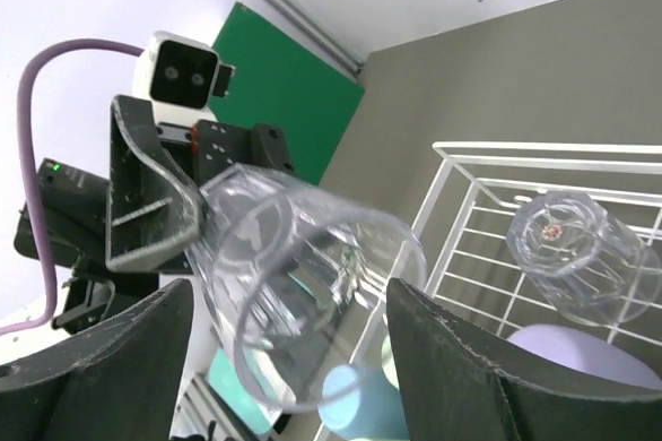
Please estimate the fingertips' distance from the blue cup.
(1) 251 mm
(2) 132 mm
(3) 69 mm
1
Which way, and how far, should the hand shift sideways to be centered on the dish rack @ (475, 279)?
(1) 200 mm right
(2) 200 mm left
1
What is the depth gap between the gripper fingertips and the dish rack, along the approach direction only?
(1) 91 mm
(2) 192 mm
2
